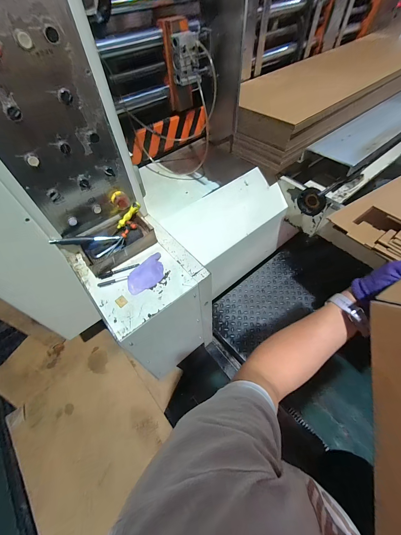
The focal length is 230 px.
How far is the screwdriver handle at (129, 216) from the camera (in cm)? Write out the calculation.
Opposite edges: (138, 203), (117, 229)
Actual size across the view ≈ 12.5 cm
Size in the image = sqrt((138 - 117)^2 + (229 - 203)^2) = 33 px
Distance = focal length * actual size / size in the image = 230 * 12.5 / 33 = 87.1 cm
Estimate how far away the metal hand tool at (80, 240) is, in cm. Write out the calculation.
Opposite edges: (49, 241), (119, 240)
Actual size across the view ≈ 25.2 cm
Size in the image = sqrt((119 - 49)^2 + (241 - 240)^2) = 70 px
Distance = focal length * actual size / size in the image = 230 * 25.2 / 70 = 82.8 cm
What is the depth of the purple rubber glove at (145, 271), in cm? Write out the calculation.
Opposite edges: (128, 290), (162, 263)
Actual size across the view ≈ 14.4 cm
Size in the image = sqrt((162 - 128)^2 + (290 - 263)^2) = 43 px
Distance = focal length * actual size / size in the image = 230 * 14.4 / 43 = 77.0 cm
